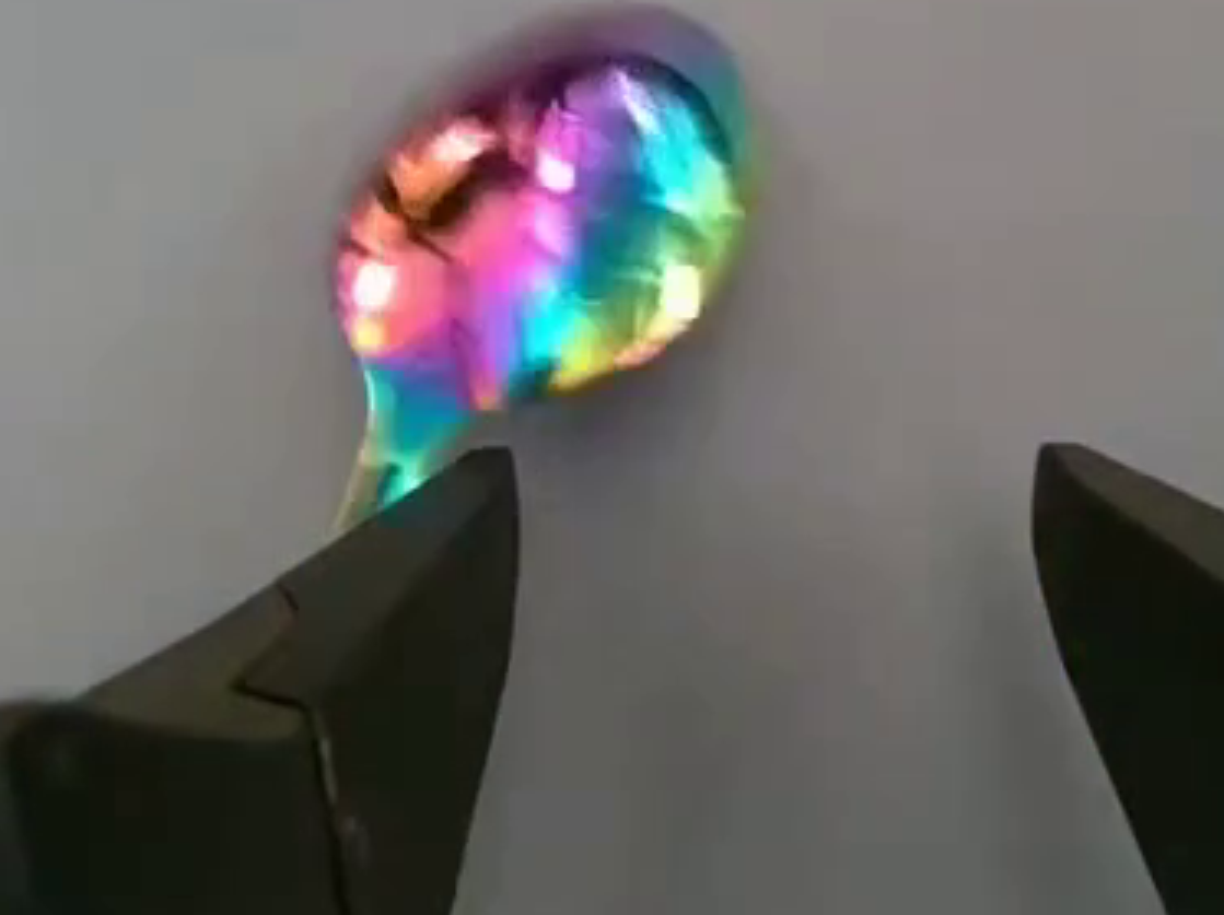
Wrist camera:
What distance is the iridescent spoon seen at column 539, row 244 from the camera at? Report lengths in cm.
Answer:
About 11.7 centimetres.
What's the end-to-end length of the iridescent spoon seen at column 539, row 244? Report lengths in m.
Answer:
It measures roughly 0.058 metres.
